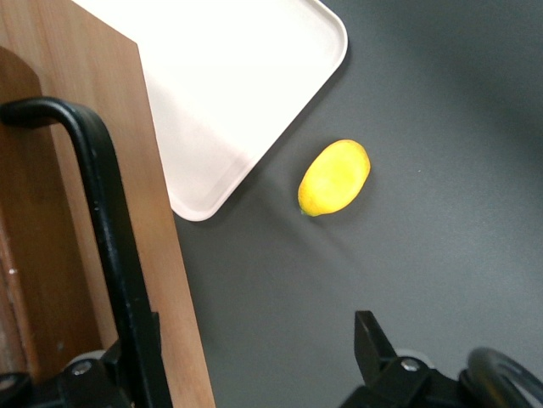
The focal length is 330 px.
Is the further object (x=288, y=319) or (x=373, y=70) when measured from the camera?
(x=288, y=319)

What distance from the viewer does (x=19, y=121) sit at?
0.379 feet

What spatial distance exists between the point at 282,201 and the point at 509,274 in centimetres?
24.7

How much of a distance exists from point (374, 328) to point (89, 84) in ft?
0.562

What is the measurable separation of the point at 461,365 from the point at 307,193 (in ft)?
0.838

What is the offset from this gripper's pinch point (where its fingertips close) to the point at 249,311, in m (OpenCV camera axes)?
(-0.021, 0.075, 0.235)

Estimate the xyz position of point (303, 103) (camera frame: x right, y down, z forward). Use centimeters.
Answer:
(2.9, -10.7, 34.6)

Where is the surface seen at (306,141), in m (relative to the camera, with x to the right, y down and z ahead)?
(0.034, -0.068, 0.353)

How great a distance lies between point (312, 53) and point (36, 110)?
0.940 feet

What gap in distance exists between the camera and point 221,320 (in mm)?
398

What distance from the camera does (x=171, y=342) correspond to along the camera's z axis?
183 mm

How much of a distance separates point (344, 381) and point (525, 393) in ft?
1.051

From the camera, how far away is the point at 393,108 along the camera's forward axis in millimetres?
333

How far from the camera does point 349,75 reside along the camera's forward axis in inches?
13.27

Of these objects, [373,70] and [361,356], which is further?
[373,70]

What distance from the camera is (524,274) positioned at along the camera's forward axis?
33.0cm

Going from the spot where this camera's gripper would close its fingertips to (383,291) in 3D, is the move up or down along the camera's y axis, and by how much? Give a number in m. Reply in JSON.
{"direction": "down", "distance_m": 0.042}

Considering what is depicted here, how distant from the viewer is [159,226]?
7.62 inches

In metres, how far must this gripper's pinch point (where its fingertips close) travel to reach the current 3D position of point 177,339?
0.063

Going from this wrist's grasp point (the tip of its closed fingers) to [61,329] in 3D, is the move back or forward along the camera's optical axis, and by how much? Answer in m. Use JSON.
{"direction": "back", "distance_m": 0.034}

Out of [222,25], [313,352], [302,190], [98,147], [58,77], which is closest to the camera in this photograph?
[98,147]

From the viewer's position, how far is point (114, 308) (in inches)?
4.22

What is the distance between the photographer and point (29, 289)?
0.112 meters

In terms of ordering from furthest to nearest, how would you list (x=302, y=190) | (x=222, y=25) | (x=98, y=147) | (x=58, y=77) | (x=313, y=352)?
(x=313, y=352) → (x=222, y=25) → (x=302, y=190) → (x=58, y=77) → (x=98, y=147)

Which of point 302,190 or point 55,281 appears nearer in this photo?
point 55,281

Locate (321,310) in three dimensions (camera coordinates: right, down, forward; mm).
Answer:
(52, 122, 373)

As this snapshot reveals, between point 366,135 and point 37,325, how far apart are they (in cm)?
31.1
